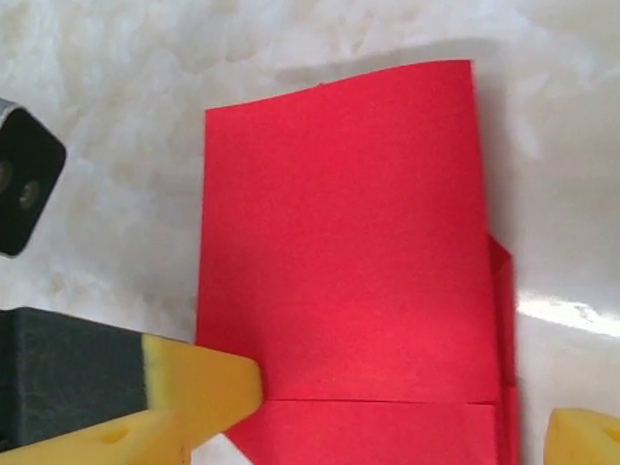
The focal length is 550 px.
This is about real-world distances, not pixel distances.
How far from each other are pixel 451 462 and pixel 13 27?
42.6 cm

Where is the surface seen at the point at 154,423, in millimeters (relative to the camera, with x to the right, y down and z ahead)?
(-24, 29, 86)

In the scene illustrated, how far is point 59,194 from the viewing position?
0.339 m

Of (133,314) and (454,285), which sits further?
(133,314)

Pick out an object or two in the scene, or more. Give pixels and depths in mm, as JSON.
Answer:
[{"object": "folded sheet", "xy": [351, 252], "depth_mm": 167}]

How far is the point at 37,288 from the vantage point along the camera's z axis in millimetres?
344

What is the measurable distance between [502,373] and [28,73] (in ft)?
1.222

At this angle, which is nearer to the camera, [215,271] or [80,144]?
[215,271]

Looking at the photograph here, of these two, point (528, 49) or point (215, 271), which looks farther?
point (215, 271)

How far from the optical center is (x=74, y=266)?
0.317m

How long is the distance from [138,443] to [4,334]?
8.3 centimetres

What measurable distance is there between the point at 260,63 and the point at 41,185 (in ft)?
0.335

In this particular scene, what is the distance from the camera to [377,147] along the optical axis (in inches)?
6.57

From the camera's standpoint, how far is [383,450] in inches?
6.15

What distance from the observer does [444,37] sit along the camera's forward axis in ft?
0.581

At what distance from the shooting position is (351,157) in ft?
0.562

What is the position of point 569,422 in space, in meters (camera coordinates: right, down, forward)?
(0.040, 0.029, 0.080)

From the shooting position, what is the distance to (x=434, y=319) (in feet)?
0.501
